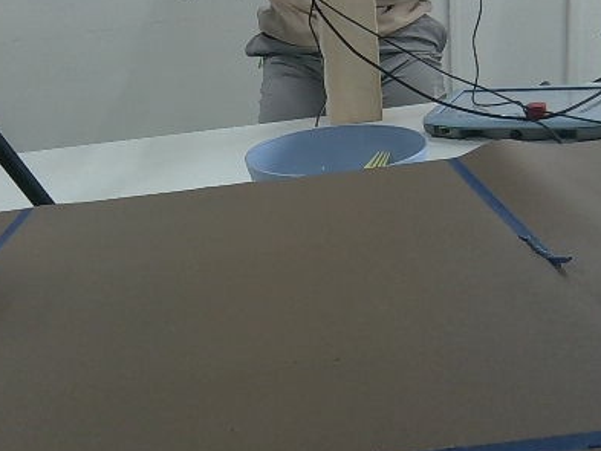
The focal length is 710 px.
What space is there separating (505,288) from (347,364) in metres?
0.119

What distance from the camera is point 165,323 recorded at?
43.0cm

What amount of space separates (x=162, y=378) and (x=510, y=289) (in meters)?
0.207

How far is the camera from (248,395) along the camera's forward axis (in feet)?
1.156

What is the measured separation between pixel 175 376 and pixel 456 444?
149 millimetres

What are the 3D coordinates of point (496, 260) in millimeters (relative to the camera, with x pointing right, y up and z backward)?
(125, -23, -462)

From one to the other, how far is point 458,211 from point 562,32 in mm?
2270

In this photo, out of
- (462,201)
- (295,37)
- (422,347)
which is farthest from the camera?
(295,37)

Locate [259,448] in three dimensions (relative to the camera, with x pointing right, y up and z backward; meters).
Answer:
(-0.018, -0.098, -0.314)

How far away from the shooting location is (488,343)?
1.227 feet

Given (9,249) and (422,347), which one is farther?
(9,249)

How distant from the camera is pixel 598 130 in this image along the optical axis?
1.001 m

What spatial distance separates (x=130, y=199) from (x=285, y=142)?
0.790 feet

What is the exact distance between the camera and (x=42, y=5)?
2.334 meters

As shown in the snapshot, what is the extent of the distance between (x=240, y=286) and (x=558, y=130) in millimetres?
724

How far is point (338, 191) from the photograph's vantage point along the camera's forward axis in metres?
0.620

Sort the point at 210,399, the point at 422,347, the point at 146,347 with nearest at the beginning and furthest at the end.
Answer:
1. the point at 210,399
2. the point at 422,347
3. the point at 146,347

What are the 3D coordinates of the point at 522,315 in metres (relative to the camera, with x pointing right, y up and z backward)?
(0.122, -0.050, -0.397)

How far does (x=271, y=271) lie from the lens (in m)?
0.481

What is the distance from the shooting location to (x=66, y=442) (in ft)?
1.086

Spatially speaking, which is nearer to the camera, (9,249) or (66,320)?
(66,320)

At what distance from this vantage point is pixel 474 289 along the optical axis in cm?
43.0

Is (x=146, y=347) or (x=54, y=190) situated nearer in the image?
(x=146, y=347)
